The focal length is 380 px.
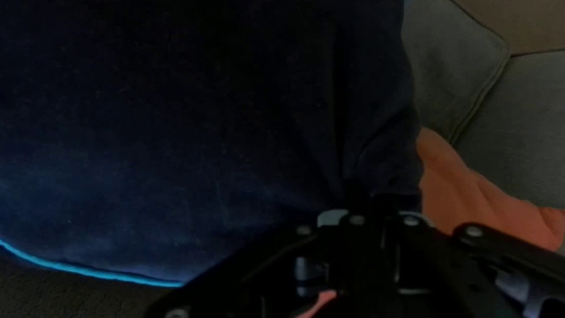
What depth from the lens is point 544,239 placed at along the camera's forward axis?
41.2 cm

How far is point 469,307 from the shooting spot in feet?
0.261

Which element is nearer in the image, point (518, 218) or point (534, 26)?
point (518, 218)

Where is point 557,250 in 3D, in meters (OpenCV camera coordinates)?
(0.304, 0.101, 0.414)

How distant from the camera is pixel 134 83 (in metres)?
0.172

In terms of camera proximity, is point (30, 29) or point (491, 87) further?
point (491, 87)

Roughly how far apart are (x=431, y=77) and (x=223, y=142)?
53.8 cm

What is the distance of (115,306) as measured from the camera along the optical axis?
28.8 centimetres

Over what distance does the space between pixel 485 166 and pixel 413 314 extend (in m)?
0.531

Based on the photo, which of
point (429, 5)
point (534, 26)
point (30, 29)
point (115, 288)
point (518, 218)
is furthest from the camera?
point (534, 26)

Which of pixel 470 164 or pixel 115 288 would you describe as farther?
pixel 470 164

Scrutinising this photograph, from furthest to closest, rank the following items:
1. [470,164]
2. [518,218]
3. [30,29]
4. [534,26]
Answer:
1. [534,26]
2. [470,164]
3. [518,218]
4. [30,29]

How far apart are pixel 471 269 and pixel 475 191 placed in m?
0.330

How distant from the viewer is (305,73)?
174 millimetres

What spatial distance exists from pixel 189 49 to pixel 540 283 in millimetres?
157

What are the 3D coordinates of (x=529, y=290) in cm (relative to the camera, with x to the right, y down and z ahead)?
(6.7, 3.6, 10.2)

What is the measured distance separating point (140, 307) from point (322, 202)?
206 mm

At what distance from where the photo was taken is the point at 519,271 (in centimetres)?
10.4

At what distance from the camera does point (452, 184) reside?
14.89 inches

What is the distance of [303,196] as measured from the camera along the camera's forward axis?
0.559 feet

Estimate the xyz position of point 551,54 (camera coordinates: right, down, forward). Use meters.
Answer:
(0.423, -0.164, 0.595)

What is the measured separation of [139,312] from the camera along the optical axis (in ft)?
0.966

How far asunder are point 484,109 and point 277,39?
553mm
